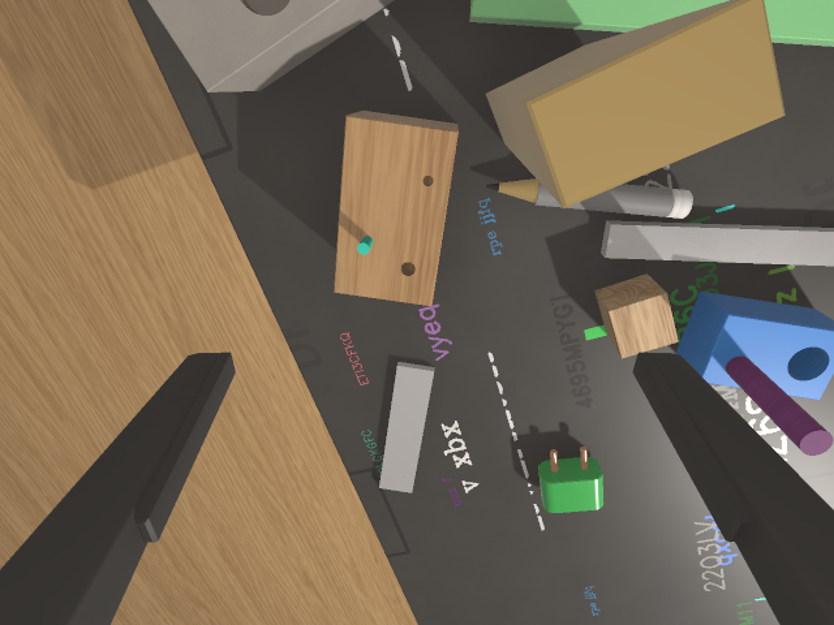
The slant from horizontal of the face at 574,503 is 0 deg.
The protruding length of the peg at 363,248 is 0.012 meters.
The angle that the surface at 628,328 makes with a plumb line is 90 deg.
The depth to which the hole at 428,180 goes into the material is 0.005 meters.
